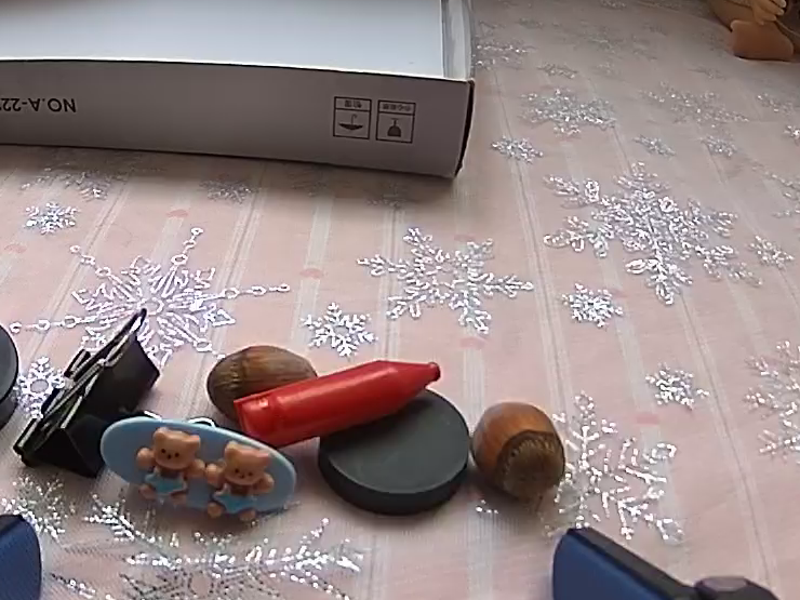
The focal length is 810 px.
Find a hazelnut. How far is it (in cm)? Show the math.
Location: (518, 448)
Endpoints: (476, 424), (562, 477)
Apparent size = √((562 − 476)² + (477 − 424)²) = 101 px
True size ≈ 2.2 cm
Depth = focal length × true size / apparent size = 810 × 2.2 / 101 = 17.6 cm
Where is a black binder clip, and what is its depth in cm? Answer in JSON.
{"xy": [88, 399], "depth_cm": 16.7}
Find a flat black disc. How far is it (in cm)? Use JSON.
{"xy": [396, 464], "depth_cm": 16.8}
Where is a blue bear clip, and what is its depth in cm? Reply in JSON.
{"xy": [199, 467], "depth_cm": 15.9}
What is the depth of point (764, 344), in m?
0.206
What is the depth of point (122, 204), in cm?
25.0
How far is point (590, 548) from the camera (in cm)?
12.9
